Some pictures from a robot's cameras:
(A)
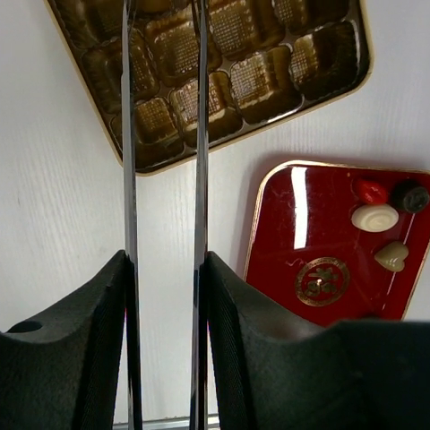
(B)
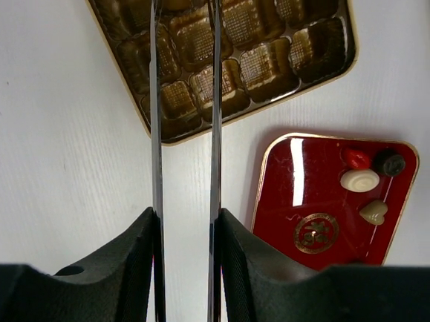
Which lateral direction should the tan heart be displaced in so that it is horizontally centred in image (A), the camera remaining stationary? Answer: left
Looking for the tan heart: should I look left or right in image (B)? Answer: right
